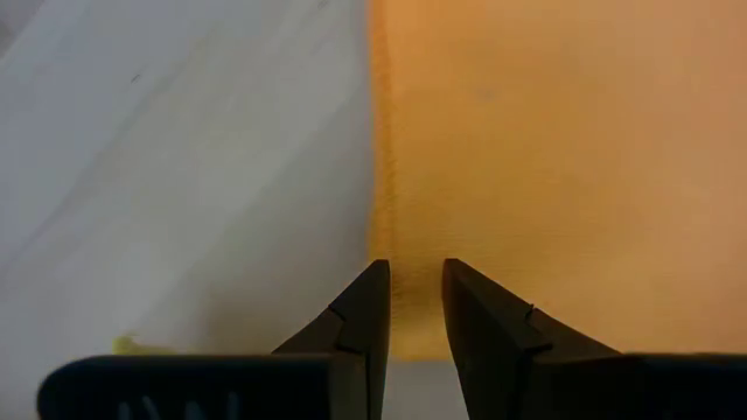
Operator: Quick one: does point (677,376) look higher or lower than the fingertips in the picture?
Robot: lower
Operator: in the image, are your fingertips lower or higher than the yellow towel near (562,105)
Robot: lower
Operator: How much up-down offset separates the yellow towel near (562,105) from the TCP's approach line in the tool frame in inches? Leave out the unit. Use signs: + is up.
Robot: 1.9
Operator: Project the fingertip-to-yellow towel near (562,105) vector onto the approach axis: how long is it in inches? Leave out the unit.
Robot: 0.9
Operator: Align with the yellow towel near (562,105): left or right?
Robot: right
